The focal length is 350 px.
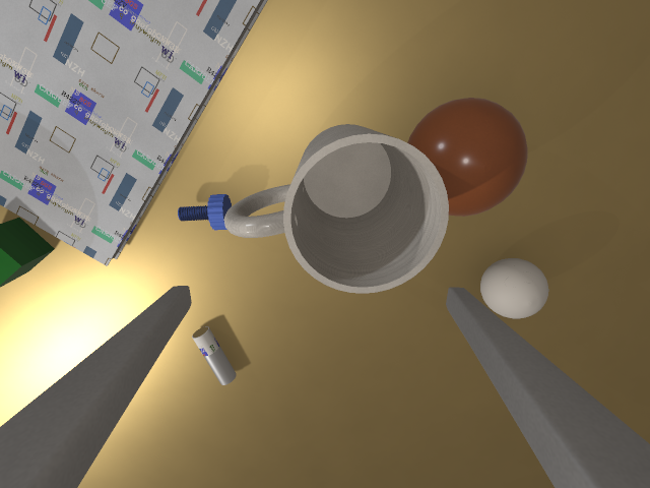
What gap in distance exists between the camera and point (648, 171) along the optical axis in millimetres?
241

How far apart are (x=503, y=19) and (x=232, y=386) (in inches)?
13.16

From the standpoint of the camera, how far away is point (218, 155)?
0.234 meters

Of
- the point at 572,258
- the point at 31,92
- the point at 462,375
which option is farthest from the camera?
the point at 462,375

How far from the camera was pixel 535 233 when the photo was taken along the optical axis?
0.257 meters

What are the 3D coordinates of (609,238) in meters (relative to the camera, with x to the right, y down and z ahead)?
(0.212, -0.004, 0.259)

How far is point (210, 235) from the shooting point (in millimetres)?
254

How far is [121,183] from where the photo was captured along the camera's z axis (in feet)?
0.744

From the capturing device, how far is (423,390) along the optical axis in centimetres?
30.8

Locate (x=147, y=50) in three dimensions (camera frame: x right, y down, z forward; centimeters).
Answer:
(-10.2, -11.1, 20.0)

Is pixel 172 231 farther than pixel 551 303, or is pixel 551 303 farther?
pixel 551 303

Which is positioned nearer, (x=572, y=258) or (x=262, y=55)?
(x=262, y=55)

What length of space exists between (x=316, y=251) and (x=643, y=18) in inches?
9.59

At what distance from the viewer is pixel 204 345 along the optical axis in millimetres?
271

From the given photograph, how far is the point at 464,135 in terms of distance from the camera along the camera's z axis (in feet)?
0.567

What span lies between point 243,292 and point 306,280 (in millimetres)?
50

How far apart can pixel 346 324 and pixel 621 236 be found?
0.216 metres
